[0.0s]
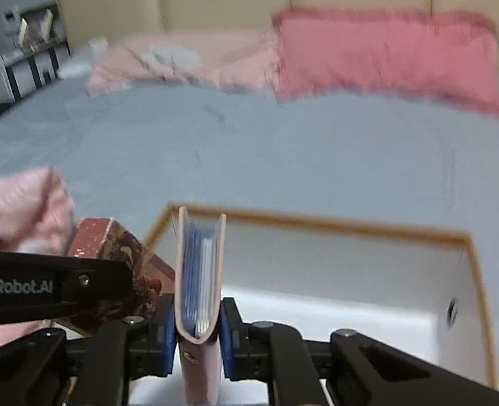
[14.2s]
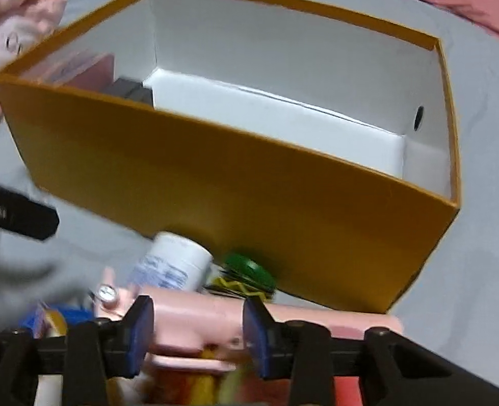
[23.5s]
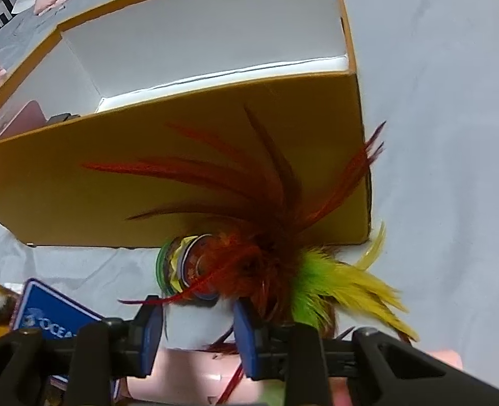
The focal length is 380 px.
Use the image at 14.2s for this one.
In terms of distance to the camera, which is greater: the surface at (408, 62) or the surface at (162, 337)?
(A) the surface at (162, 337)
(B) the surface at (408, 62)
(B)
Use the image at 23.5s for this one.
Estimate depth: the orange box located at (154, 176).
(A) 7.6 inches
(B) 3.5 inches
(A)
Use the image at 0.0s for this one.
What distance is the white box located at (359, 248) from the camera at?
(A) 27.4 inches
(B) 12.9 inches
(B)
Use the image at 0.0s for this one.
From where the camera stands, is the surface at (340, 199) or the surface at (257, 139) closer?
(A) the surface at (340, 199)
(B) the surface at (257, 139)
(A)
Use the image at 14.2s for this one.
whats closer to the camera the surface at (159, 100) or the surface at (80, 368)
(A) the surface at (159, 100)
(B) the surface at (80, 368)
(B)
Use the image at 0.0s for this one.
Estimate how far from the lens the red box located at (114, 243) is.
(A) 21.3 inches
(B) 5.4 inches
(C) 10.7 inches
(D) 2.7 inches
(B)
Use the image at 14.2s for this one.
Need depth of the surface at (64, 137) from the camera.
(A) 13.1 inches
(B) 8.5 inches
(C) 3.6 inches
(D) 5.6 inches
(B)
